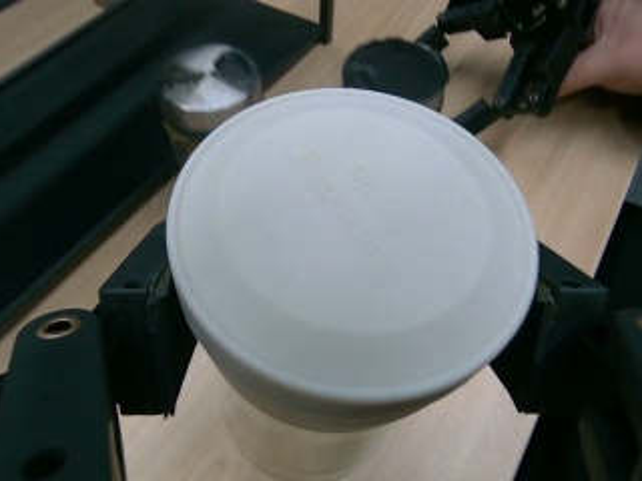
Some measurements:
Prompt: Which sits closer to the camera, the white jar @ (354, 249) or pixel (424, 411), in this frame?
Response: the white jar @ (354, 249)

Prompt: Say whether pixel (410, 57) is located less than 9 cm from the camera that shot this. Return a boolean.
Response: false

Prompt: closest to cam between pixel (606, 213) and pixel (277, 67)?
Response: That would be pixel (606, 213).

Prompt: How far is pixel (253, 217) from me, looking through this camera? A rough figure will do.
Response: 8 cm.

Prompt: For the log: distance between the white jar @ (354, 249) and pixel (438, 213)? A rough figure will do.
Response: 2 cm

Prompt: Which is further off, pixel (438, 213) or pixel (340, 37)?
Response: My answer is pixel (340, 37).

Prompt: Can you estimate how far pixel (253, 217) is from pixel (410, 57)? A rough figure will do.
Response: That's roughly 16 cm.

